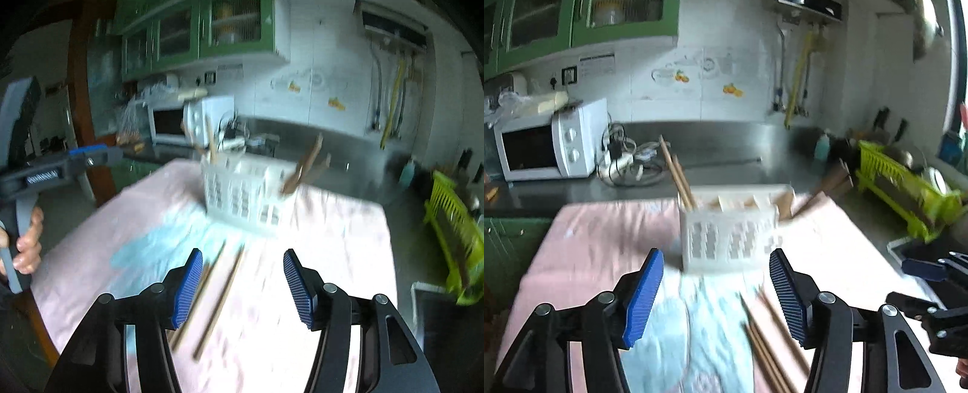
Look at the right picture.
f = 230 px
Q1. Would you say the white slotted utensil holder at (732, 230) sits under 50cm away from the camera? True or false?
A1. true

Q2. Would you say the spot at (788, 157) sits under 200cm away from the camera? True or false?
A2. true

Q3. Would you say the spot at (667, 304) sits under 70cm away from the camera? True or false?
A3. true

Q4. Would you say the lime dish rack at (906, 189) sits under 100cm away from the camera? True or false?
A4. true

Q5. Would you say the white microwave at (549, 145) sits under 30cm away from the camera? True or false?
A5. false

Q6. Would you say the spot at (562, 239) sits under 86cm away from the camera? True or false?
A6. true

